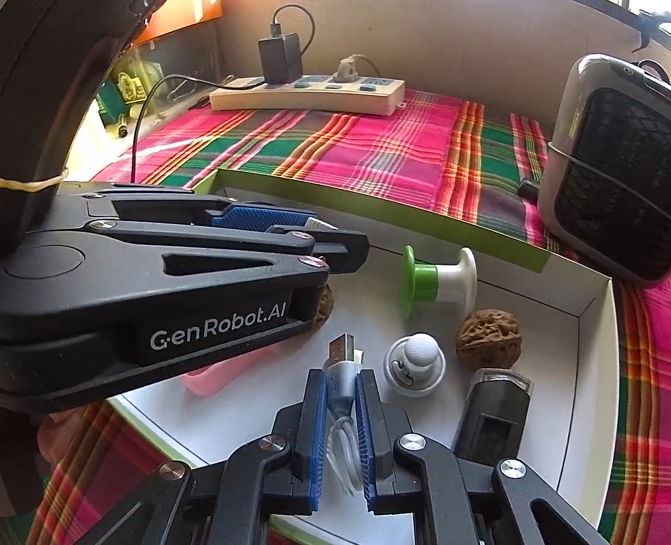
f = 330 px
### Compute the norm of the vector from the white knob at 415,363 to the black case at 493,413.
3.5 cm

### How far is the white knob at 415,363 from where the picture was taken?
11.0 cm

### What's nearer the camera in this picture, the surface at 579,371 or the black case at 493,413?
the black case at 493,413

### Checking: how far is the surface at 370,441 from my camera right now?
7.6 cm

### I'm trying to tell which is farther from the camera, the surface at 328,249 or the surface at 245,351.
the surface at 328,249

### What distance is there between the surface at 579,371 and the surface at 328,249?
13.4 cm

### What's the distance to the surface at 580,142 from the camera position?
13.4 cm

